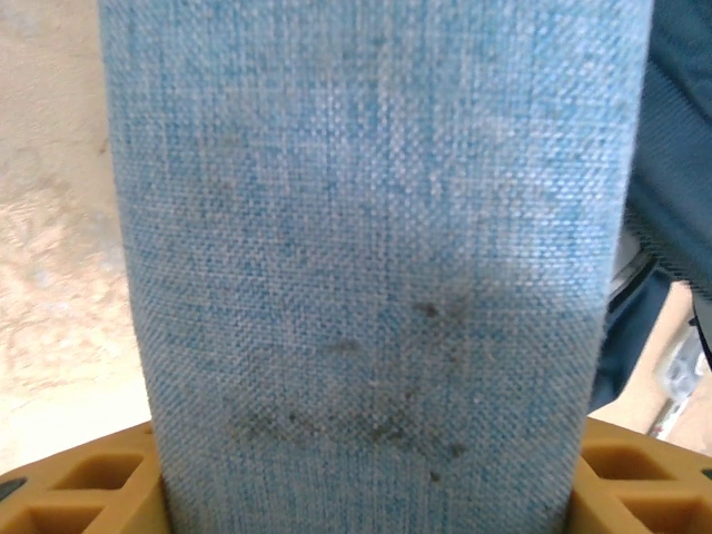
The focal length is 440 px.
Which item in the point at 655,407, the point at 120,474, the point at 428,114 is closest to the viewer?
the point at 428,114

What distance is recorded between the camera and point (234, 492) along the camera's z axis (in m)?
0.063

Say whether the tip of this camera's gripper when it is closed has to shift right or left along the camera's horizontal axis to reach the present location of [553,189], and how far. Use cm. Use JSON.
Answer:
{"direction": "right", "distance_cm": 2.3}

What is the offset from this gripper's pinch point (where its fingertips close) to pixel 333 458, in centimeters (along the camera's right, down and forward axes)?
(-0.5, -0.7, -3.2)

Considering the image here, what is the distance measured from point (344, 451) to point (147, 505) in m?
0.029

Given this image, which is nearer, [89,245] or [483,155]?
[483,155]

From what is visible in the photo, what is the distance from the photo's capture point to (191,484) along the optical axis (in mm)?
64

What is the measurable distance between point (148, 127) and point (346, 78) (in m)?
0.027

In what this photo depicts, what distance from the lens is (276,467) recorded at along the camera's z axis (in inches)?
2.45

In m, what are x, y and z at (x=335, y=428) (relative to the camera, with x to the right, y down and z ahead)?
(-0.002, 0.022, 0.060)

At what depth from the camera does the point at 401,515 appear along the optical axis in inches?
2.45

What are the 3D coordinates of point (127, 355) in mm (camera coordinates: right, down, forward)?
(-102, 40, 196)

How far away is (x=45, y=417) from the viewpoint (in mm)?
184

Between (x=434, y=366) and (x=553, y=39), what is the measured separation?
4.2 centimetres

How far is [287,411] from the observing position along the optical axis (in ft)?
0.199

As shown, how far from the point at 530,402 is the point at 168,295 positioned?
0.051 m

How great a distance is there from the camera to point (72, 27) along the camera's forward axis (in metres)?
0.175

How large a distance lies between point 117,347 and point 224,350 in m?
0.161

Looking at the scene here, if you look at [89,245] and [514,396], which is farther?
[89,245]

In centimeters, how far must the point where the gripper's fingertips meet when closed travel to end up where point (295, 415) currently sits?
3.7

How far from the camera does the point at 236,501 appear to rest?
0.064m

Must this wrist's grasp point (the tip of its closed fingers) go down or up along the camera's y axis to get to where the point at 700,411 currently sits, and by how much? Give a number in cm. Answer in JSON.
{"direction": "down", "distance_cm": 11.0}

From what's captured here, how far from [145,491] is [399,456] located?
0.120ft

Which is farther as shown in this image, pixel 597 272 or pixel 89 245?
pixel 89 245

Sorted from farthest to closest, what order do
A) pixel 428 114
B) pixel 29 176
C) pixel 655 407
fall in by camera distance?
1. pixel 655 407
2. pixel 29 176
3. pixel 428 114

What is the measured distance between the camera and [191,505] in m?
0.065

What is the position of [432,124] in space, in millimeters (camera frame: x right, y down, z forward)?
(10, -17, 52)
